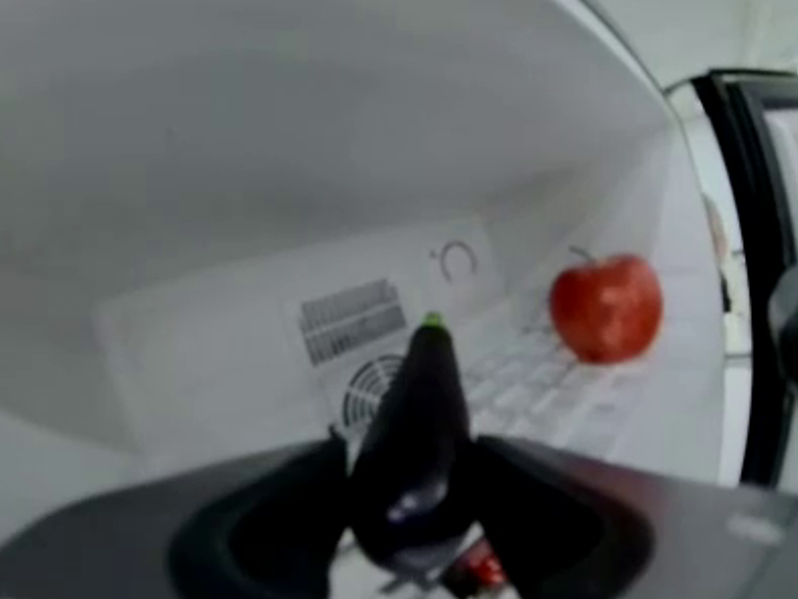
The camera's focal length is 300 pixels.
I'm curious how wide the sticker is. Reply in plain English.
The width across the sticker works out to 4.6 cm.
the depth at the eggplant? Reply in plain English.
Measured from the camera, the eggplant is 9.4 cm away.
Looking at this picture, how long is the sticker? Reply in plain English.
The estimated length of the sticker is 8.5 cm.
